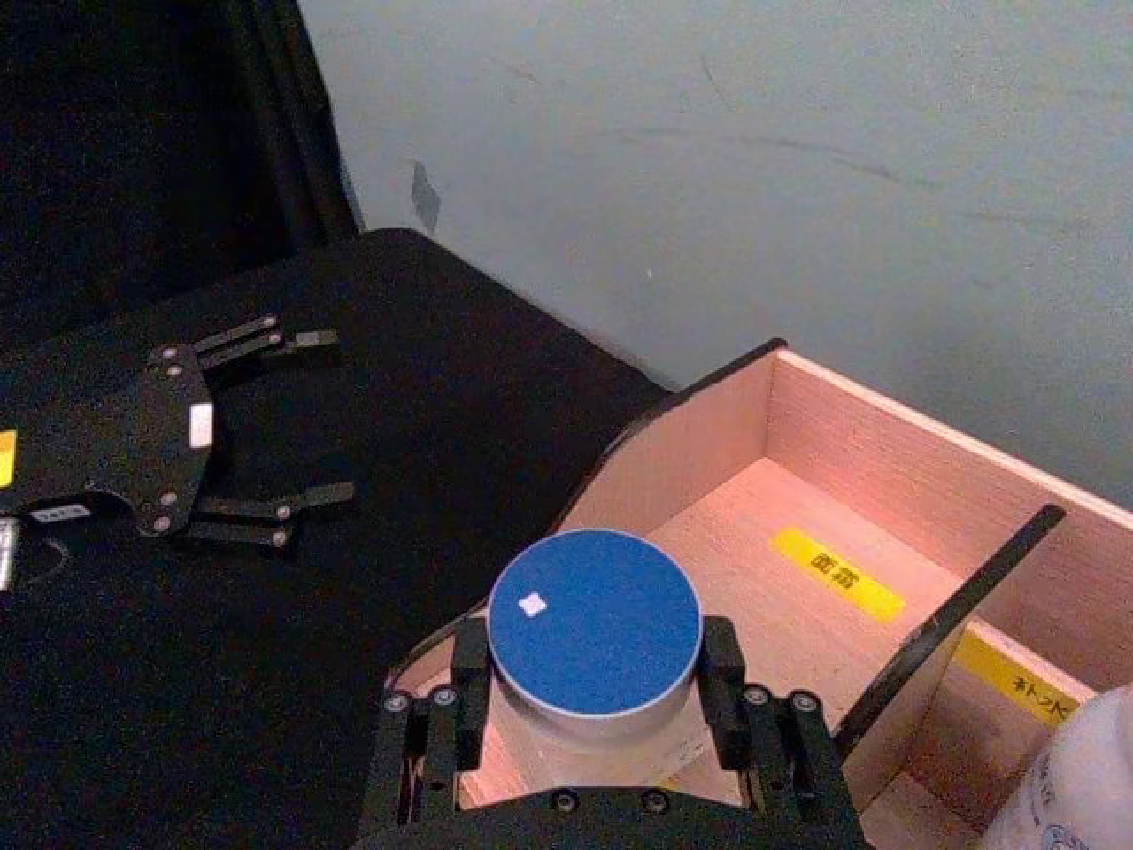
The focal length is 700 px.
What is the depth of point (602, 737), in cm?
14.2
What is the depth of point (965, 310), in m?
0.29
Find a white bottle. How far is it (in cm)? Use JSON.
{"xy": [1071, 804], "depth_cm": 12.4}
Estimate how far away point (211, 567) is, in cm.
39.8
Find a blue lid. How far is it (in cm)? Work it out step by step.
Position in the image: (592, 611)
Edge pixels: (489, 637), (697, 607)
Span in pixels = √((697 − 489)² + (637 − 607)²) = 210 px
Real span ≈ 4.5 cm
Distance from the camera = focal length × real span / span in pixels = 700 × 4.5 / 210 = 15.0 cm
